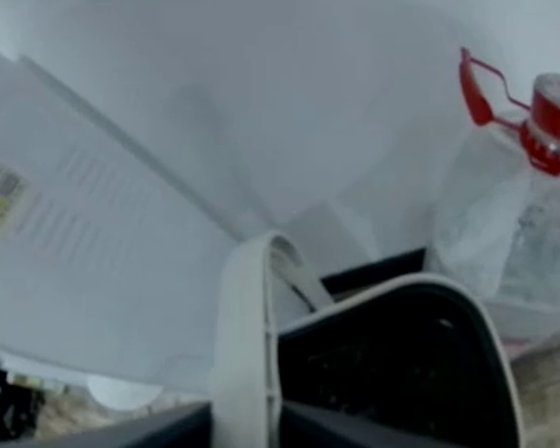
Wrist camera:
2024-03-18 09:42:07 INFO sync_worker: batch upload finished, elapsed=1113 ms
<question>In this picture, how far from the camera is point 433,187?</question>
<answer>38.1 cm</answer>
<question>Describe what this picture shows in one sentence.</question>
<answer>A blurry close-up shows a dark-lined container with a pale rim and a pale looped strap, next to a large clear bottle with a red cap and a white panel-like object, against a pale wall.</answer>
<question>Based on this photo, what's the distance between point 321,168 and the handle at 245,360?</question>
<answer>31.6 cm</answer>
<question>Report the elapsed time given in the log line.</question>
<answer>The elapsed time was 1113 ms.</answer>
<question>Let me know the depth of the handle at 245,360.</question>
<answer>8.6 cm</answer>
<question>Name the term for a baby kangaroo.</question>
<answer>A baby kangaroo is called a joey.</answer>
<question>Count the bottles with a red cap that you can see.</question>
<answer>There is one bottle with a red cap.</answer>
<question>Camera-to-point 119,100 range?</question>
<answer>25.9 cm</answer>
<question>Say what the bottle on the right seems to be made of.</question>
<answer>Clear plastic</answer>
